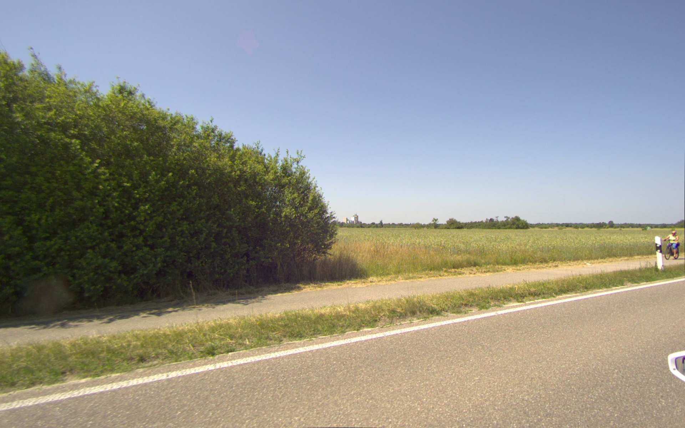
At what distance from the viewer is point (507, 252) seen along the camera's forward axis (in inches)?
692

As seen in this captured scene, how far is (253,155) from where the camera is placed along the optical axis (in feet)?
41.1

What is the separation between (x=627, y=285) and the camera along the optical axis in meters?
7.96

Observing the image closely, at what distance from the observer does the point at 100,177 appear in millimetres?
8103

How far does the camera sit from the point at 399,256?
13.9 metres

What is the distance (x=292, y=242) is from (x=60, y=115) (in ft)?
22.4

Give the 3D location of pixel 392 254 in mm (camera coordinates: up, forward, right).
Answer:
(-1447, 13789, 1864)

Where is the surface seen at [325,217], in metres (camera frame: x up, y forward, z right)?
(-0.01, 13.22, -0.73)

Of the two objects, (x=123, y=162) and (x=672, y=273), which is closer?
(x=123, y=162)

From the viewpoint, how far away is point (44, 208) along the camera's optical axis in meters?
7.53

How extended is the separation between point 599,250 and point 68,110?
26.4 m

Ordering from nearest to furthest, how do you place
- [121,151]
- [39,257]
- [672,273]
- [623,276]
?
[39,257] < [121,151] < [623,276] < [672,273]

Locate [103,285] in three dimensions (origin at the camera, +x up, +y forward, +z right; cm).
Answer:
(-160, 853, -587)

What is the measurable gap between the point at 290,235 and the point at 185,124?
4.59 metres

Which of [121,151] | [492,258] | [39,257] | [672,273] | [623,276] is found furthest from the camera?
[492,258]

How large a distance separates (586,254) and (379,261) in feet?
47.9

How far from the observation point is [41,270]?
734 centimetres

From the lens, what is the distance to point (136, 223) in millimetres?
8285

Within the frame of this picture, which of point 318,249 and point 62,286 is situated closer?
point 62,286

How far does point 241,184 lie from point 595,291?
953 cm

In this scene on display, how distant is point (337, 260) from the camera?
12.5 m

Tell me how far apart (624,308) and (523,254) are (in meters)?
13.0

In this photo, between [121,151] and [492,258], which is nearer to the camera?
[121,151]
